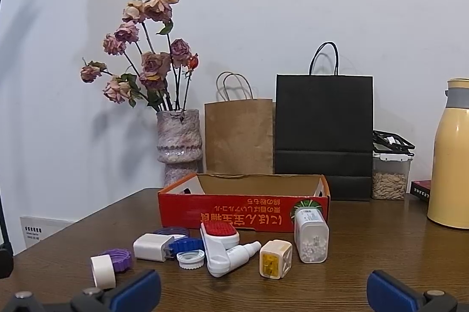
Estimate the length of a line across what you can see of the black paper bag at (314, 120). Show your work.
Actual size: about 24.8 cm
Edge pixels: (275, 120), (372, 121)
Size in pixels = sqrt((372 - 275)^2 + (121 - 120)^2) = 97 px
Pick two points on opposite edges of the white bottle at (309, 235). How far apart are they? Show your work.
Actual size: about 5.0 cm
Edge pixels: (294, 235), (329, 235)
Size in pixels = 329 - 294 = 35 px
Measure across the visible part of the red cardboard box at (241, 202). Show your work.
Actual size: about 32.2 cm
Edge pixels: (158, 202), (328, 203)
Size in pixels = sqrt((328 - 158)^2 + (203 - 202)^2) = 170 px
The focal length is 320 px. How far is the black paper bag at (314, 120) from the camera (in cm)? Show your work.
Distance = focal length * actual size / size in pixels = 320 * 24.8 / 97 = 81.8 cm
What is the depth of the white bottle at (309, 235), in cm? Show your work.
Distance = focal length * actual size / size in pixels = 320 * 5.0 / 35 = 45.7 cm
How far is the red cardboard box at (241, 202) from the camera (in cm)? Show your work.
Distance = focal length * actual size / size in pixels = 320 * 32.2 / 170 = 60.6 cm
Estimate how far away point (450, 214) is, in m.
0.571
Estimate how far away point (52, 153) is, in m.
1.041
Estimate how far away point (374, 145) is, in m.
0.777
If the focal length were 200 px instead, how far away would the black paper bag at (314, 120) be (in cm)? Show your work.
Distance = focal length * actual size / size in pixels = 200 * 24.8 / 97 = 51.1 cm
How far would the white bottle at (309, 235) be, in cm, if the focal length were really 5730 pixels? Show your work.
Distance = focal length * actual size / size in pixels = 5730 * 5.0 / 35 = 818.6 cm
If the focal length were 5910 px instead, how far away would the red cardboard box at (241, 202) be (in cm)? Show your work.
Distance = focal length * actual size / size in pixels = 5910 * 32.2 / 170 = 1119.4 cm
